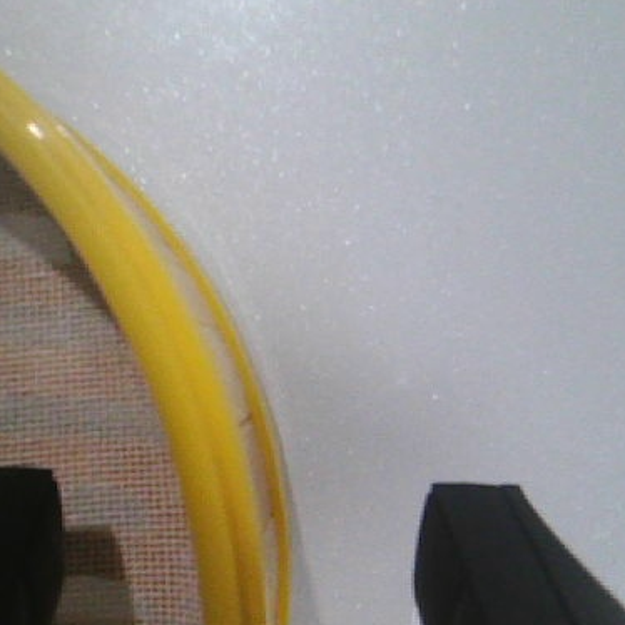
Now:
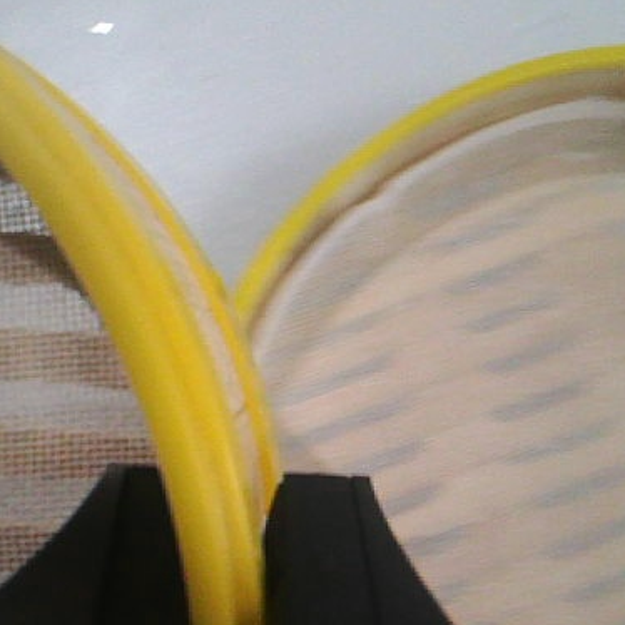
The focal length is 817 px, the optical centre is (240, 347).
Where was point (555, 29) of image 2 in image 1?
out of view
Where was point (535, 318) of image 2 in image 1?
out of view
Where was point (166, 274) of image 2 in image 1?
moved
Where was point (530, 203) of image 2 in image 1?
out of view
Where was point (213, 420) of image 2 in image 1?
moved
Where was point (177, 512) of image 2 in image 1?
moved
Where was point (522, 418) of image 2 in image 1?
out of view
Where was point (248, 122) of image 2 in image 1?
out of view
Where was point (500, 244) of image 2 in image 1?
out of view
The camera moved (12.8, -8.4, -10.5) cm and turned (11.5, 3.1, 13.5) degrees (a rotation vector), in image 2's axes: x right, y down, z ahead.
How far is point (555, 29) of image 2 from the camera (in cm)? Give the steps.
Same point in image 1: out of view, so can't triangulate
Depth by eye ≈ 29.0 cm
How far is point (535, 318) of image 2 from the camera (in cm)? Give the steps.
Same point in image 1: out of view, so can't triangulate
Depth by eye ≈ 24.7 cm
